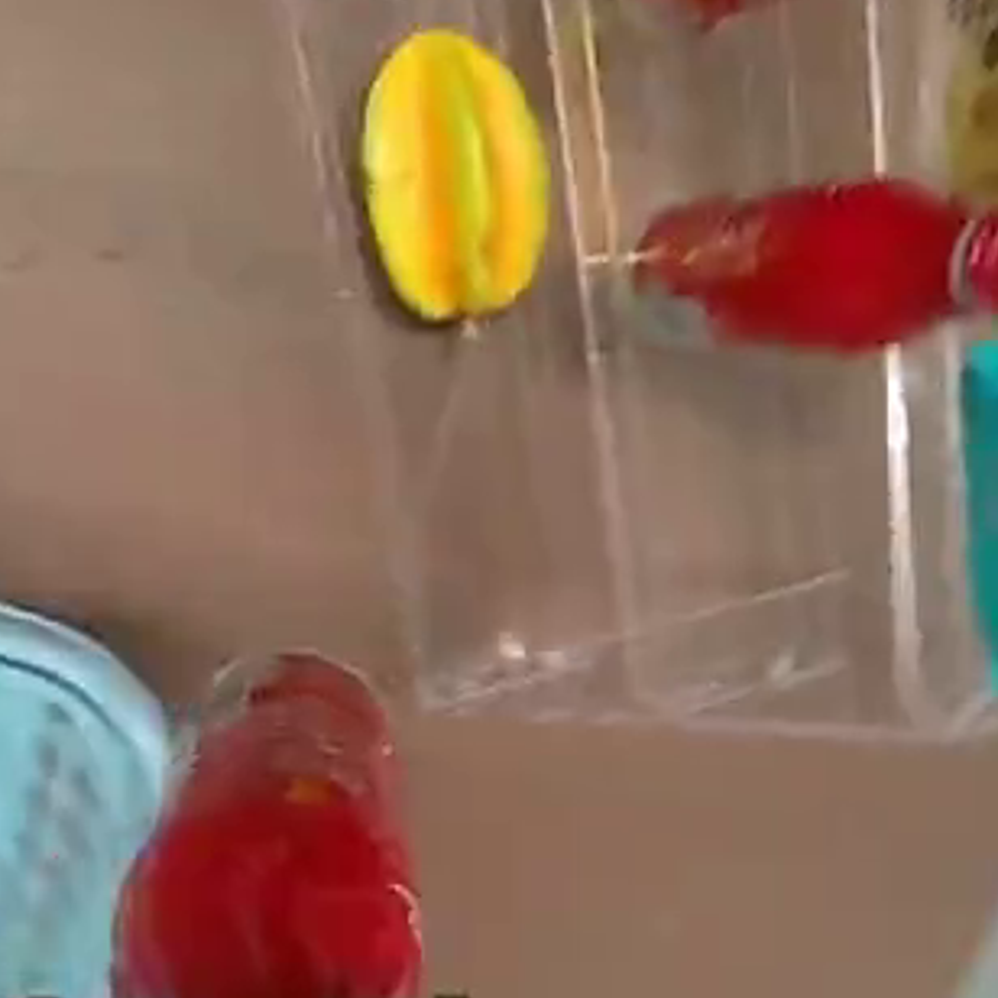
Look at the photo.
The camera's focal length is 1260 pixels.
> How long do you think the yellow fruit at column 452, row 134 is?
4.0 inches
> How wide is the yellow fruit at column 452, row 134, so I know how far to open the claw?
2.7 inches
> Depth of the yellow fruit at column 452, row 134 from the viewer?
17.9 inches
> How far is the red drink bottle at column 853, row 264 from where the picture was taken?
13.5 inches
